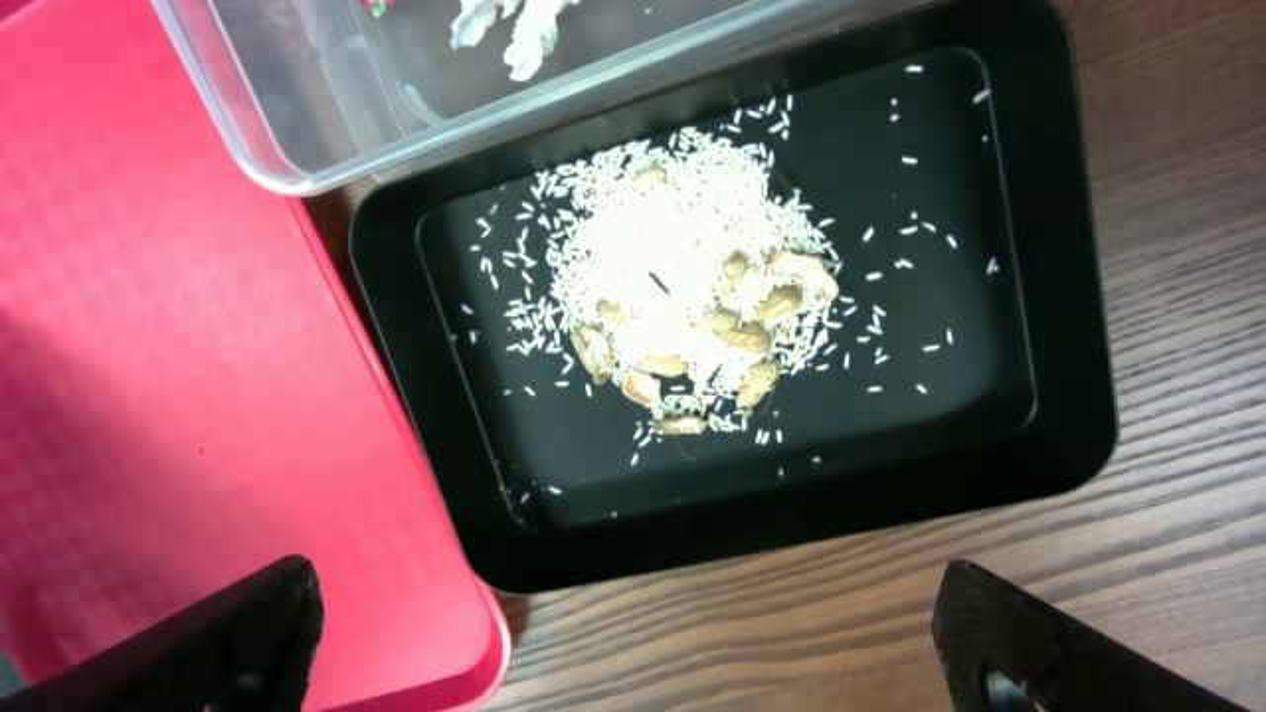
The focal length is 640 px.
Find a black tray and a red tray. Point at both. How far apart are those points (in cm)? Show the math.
Black tray: pixel (899, 455), depth ≈ 28.6 cm
Red tray: pixel (208, 451), depth ≈ 33.3 cm
Offset in the image plane ≈ 34.1 cm
Depth offset = 33.3 - 28.6 = 4.7 cm
Distance = √(offset in the image plane² + depth offset²) = √(34.1² + 4.7²) = 34.4 cm
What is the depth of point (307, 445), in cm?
32.5
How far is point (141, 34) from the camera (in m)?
0.283
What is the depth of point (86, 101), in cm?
29.4
